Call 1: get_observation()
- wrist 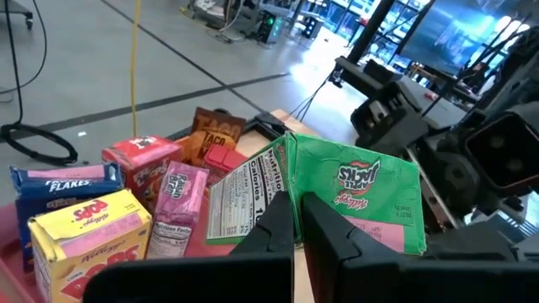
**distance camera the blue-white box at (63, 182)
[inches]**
Roughly 8.5 inches.

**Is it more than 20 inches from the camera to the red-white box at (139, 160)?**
no

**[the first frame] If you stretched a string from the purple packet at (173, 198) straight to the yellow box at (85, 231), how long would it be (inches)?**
They're about 2.9 inches apart.

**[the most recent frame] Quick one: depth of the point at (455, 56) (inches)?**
Depth: 39.3 inches.

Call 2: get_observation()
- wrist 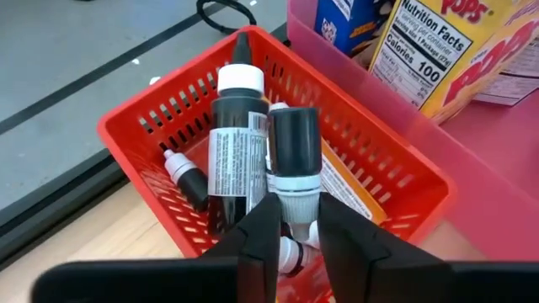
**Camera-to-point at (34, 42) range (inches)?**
It's 55.6 inches away.

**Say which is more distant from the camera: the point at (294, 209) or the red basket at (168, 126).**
The red basket at (168, 126) is farther.

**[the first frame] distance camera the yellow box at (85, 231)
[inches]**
Roughly 7.7 inches.

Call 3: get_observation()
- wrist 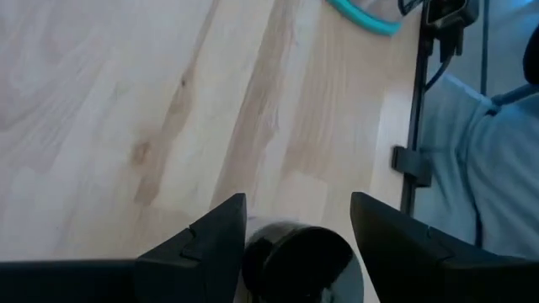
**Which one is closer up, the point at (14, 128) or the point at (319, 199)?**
Closer: the point at (14, 128)

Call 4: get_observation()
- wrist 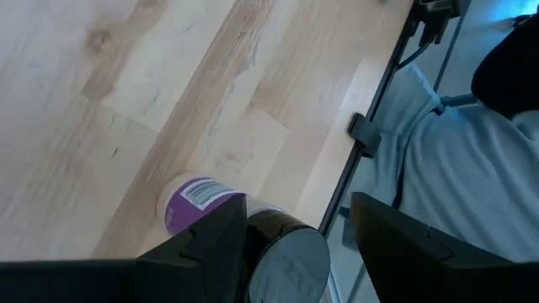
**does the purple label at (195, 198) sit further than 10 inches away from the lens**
no

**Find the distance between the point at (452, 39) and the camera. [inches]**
Roughly 88.9 inches.

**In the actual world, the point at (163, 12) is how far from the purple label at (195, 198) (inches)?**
That's roughly 4.5 inches.

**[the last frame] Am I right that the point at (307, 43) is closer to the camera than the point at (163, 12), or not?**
no

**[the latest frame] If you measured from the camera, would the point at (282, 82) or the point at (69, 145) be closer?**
I'd say the point at (69, 145).

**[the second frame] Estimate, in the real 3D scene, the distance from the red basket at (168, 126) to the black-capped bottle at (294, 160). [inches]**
approx 4.3 inches

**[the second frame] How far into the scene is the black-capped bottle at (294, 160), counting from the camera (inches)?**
That's 3.7 inches.

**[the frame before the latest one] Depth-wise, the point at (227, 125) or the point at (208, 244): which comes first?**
The point at (208, 244) is the nearer one.

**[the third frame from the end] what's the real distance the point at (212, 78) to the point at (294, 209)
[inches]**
They're about 4.4 inches apart.

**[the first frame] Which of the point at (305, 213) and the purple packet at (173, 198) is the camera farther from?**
The purple packet at (173, 198) is deeper.

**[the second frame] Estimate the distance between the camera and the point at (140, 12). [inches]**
Its depth is about 58.7 inches.

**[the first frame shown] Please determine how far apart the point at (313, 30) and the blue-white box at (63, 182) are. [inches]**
~214.0 inches

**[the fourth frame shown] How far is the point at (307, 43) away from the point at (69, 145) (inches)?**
I get 7.7 inches.

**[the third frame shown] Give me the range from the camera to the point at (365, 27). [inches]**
Roughly 11.4 inches from the viewpoint.

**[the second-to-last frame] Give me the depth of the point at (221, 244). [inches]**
Around 2.9 inches.

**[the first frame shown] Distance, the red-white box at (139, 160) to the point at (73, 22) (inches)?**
approx 119.3 inches

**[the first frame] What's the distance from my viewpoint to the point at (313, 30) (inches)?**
Around 198.5 inches.

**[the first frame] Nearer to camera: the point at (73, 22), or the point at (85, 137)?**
The point at (85, 137) is the nearer one.

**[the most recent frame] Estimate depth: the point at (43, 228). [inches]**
Somewhere near 5.7 inches.

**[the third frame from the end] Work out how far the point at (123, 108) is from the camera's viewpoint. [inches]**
Somewhere near 5.8 inches.

